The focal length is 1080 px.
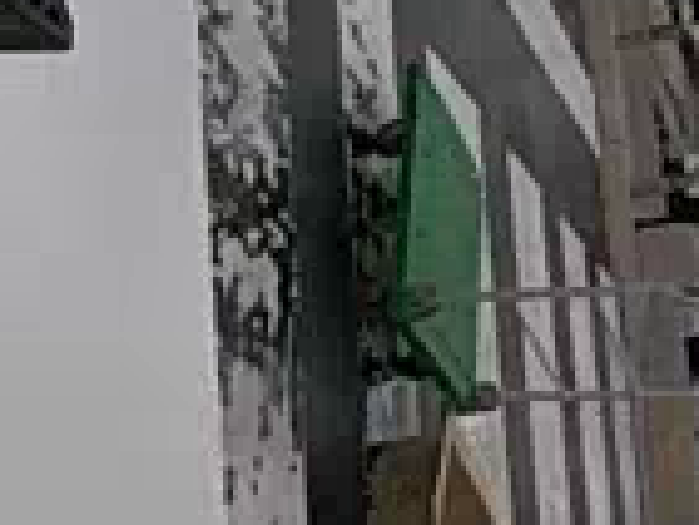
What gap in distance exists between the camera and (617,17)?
24.472 ft

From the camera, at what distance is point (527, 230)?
15.548 ft

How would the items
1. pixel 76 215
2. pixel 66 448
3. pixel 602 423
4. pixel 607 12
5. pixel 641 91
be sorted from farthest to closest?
pixel 641 91, pixel 607 12, pixel 602 423, pixel 76 215, pixel 66 448

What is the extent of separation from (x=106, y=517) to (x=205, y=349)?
0.14 meters

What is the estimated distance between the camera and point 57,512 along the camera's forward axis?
0.49 m

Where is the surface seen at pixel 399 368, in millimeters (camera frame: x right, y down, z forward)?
(141, 295, 2951)

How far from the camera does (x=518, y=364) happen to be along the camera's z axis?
13.839 feet

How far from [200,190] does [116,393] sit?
0.522 ft

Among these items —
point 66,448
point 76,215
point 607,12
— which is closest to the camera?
point 66,448

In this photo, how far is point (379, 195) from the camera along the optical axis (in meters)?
3.09

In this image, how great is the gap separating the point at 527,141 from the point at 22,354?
466.9 centimetres

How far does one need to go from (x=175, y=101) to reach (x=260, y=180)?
176.6cm

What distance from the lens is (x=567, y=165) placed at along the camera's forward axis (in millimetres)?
5813

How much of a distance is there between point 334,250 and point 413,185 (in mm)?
258

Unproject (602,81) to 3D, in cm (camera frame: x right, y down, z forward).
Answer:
(166.1, -117.7, 703.3)

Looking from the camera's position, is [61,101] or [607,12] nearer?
[61,101]

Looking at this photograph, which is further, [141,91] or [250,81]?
[250,81]

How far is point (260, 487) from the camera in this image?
2.17 m

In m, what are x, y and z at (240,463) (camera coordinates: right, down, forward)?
(-0.209, 0.396, 2.119)

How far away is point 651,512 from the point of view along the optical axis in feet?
21.84

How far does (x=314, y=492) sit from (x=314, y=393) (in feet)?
0.75

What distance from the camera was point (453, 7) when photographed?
4208 millimetres

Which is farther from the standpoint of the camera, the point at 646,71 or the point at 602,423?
the point at 646,71
